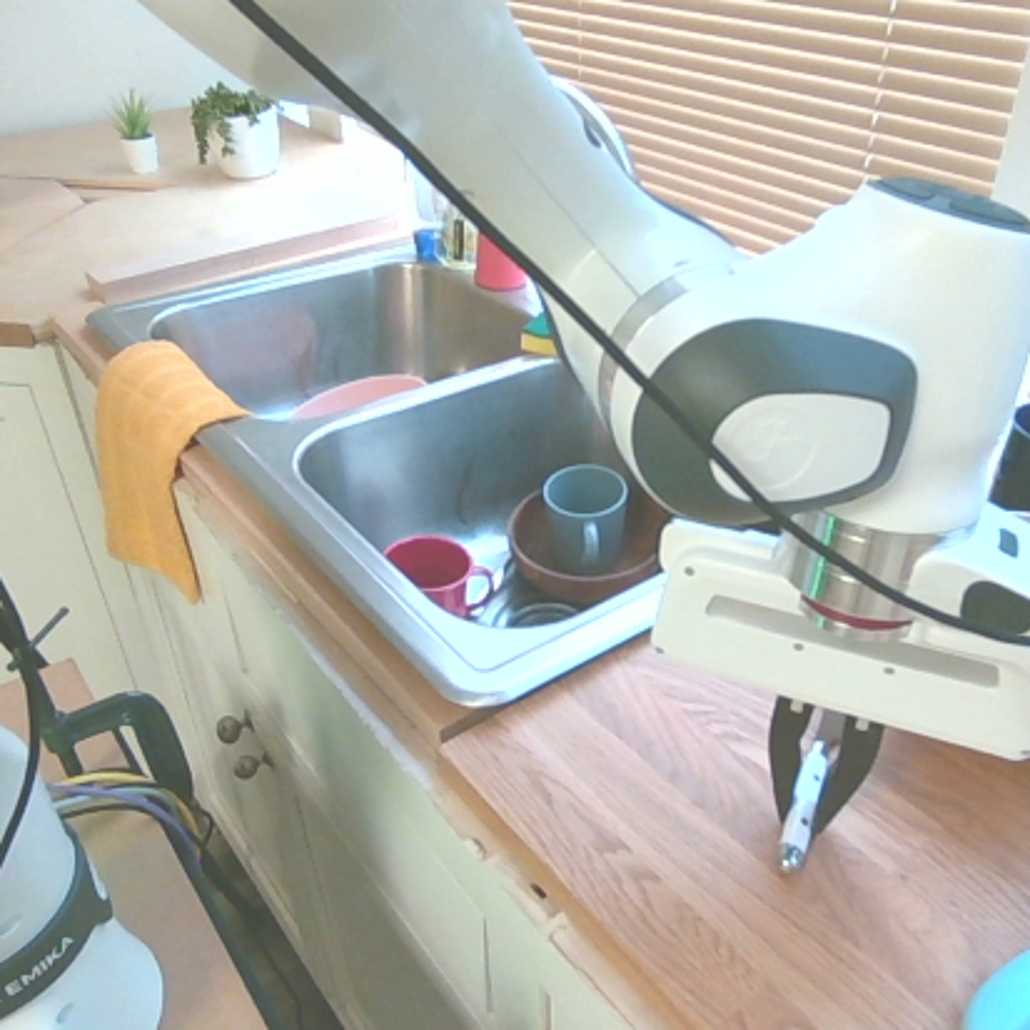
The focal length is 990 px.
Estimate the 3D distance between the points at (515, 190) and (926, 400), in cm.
18.7
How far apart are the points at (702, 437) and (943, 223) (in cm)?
11.5
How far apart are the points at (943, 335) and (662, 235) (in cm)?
13.0
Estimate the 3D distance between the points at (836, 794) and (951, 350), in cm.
26.5
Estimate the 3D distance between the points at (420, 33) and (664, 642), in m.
0.320
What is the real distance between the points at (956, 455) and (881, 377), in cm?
6.3
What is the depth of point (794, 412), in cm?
35.5
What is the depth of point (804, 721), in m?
0.521
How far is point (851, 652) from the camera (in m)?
0.480
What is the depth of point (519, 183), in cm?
41.1
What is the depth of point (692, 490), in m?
0.371
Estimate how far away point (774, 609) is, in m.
0.489
